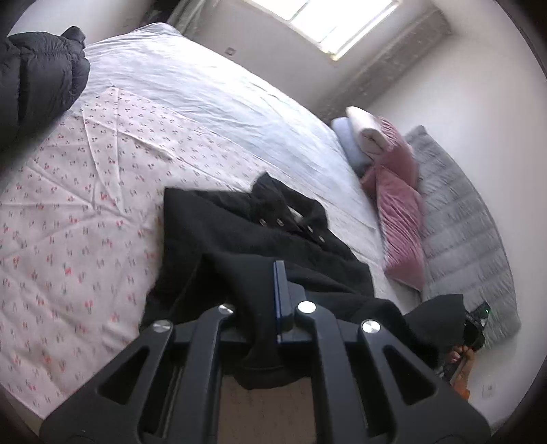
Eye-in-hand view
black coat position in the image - [239, 239]
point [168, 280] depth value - 26 cm
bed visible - yes
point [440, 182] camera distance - 101 cm
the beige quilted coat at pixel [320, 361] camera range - not visible
